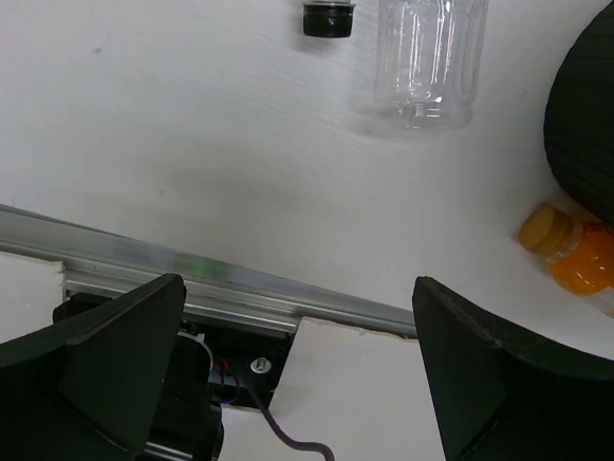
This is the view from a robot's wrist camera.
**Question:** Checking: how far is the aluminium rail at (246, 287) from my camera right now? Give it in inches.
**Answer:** 14.7 in

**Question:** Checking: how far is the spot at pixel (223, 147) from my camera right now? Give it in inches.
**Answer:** 12.2 in

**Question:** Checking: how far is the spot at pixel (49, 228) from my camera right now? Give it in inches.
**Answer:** 13.3 in

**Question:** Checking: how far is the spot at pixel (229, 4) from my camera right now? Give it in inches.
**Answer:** 10.6 in

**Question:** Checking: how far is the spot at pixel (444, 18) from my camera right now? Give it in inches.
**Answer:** 9.9 in

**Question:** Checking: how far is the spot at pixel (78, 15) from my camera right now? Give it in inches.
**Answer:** 10.5 in

